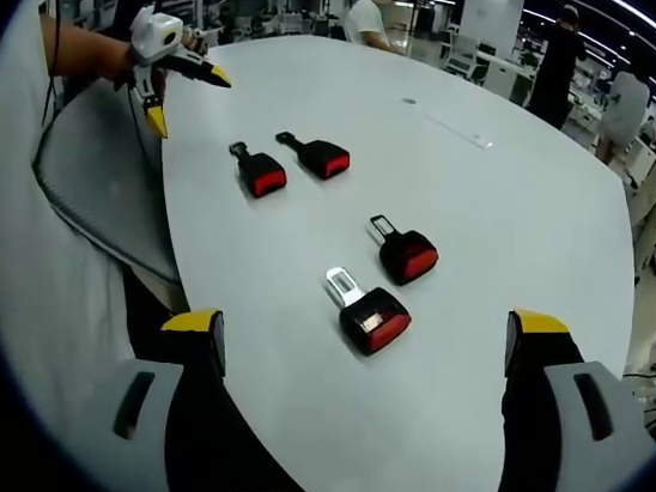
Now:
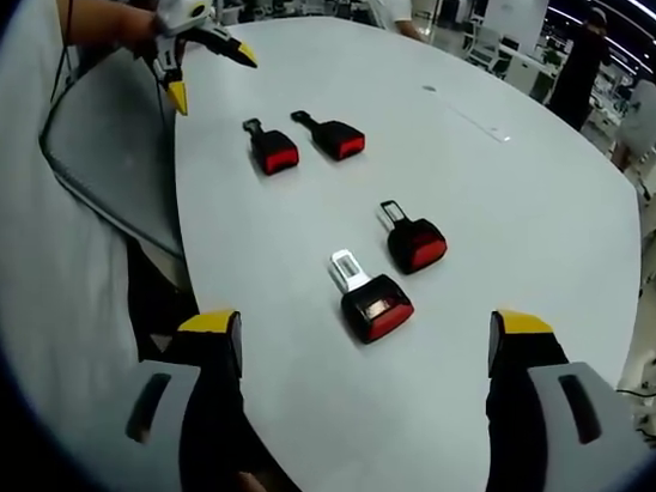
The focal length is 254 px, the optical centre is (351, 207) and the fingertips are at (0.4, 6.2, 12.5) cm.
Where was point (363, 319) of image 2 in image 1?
[362, 332]
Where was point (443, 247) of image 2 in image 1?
[434, 256]
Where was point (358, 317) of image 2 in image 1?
[357, 331]
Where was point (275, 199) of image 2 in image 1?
[266, 221]
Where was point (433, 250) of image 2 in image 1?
[425, 260]
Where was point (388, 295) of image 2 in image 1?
[385, 306]
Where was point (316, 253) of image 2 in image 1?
[310, 271]
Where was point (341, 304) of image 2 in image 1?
[340, 319]
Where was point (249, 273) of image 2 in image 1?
[245, 294]
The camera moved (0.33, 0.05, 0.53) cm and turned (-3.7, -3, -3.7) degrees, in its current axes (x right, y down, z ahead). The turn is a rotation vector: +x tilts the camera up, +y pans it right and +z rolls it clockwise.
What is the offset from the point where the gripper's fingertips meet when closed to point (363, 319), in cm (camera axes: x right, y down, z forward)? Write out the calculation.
Match in image 1: (362, 332)
Lens distortion: small
Without the rotation = (362, 332) rotated by (3.7, 3, 3.7) degrees = (367, 313)
Disparity in y = 313 - 319 = -6 px, too small to triangulate
Depth by eye ≈ 18.9 cm
Right of the camera ≈ 1.0 cm
Down from the camera ≈ 8.9 cm
From the fingertips = (right, down, depth) - fingertips = (1.0, 8.9, 18.9) - (0.4, 6.2, 12.5) = (0.6, 2.7, 6.4) cm
Is that point where the fingertips would close? no
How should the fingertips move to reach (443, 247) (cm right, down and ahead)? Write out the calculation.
Match in image 1: (434, 256)
Lens distortion: small
Without the rotation = (434, 256) rotated by (3.7, 3, 3.7) degrees = (445, 246)
Disparity in x = 445 - 443 = 2 px, too small to triangulate
Depth by eye ≈ 25.7 cm
Right of the camera ≈ 9.9 cm
Down from the camera ≈ 4.2 cm
From the fingertips = (right, down, depth) - fingertips = (9.9, 4.2, 25.7) - (0.4, 6.2, 12.5) = (9.5, -2.0, 13.2) cm
Is that point where the fingertips would close? no
